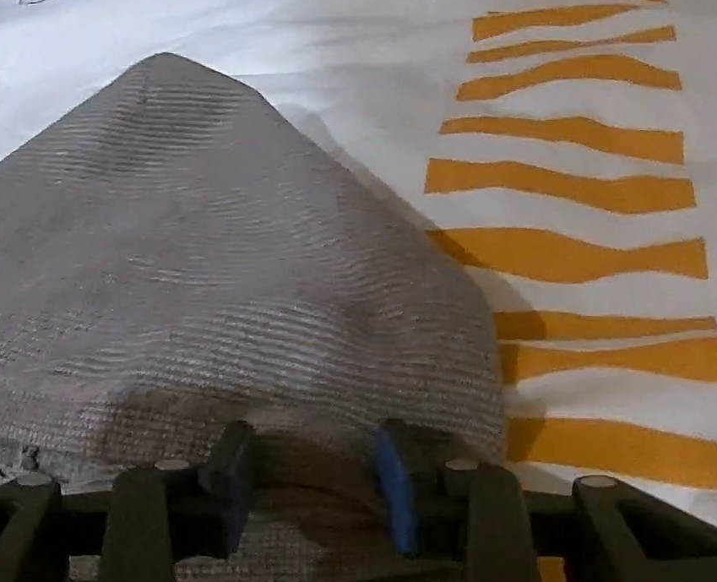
> Depth-wise, which is further back, pixel (628, 521) or pixel (438, 322)? Reply in plain English.
Pixel (438, 322), by depth.
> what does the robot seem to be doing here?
it seems to be handling a piece of grey fabric with its gripper.
> If you measured from the camera, would pixel (2, 205) or pixel (166, 317) be closer? Reply in plain English.
Pixel (166, 317) is closer.
> What depth does the camera see the bed cover @ (401, 12) at? Reply in plain English.
12.6 inches.
> Checking: how far is the spot @ (165, 248) from my camera right now? Reply in plain English.
About 7.5 inches from the camera.
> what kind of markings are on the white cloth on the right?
wavy orange stripes
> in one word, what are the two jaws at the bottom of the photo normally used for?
gripping
